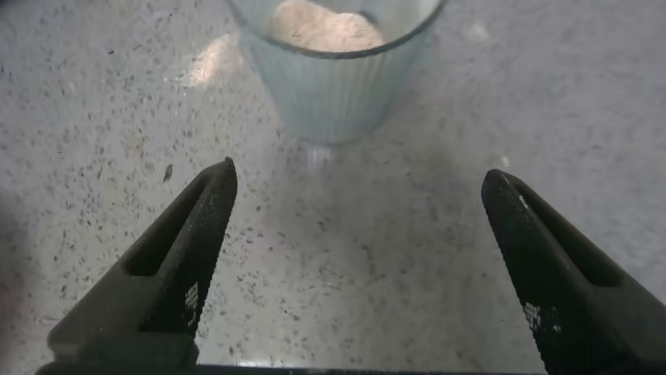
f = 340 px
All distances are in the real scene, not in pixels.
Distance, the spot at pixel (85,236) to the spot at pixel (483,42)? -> 284 mm
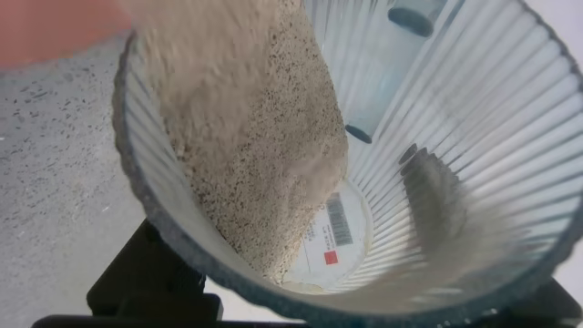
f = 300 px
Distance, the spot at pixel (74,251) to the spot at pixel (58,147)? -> 207 mm
